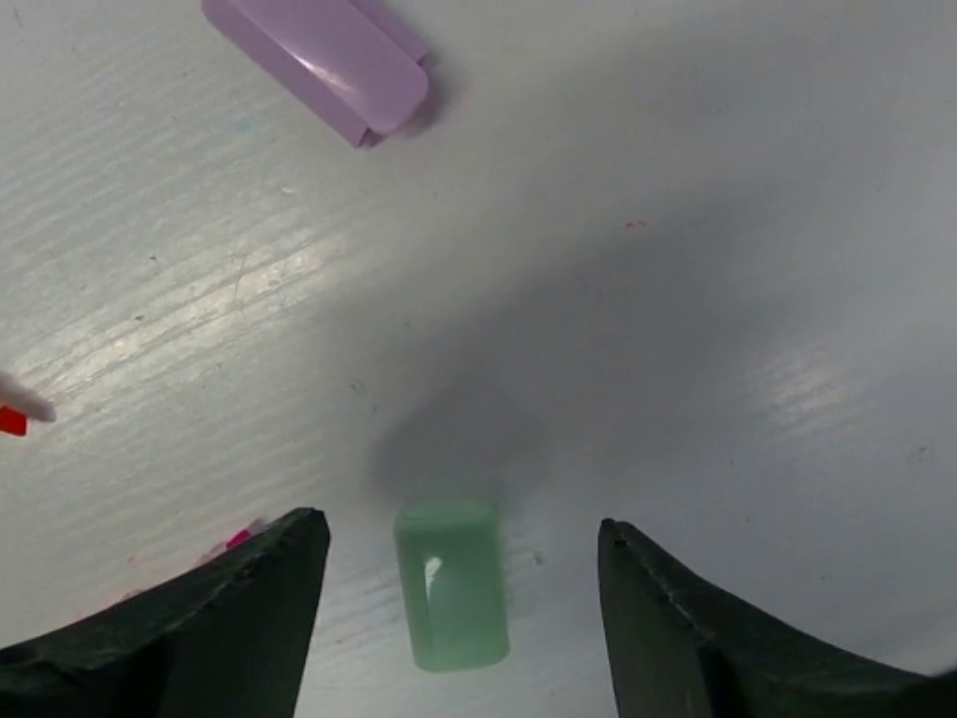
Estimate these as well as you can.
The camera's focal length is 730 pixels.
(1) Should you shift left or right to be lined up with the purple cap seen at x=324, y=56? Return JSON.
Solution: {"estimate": "left"}
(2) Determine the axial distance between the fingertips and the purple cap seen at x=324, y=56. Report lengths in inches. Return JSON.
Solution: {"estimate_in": 2.4}
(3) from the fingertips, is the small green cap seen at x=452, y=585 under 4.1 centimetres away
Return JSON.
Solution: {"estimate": true}
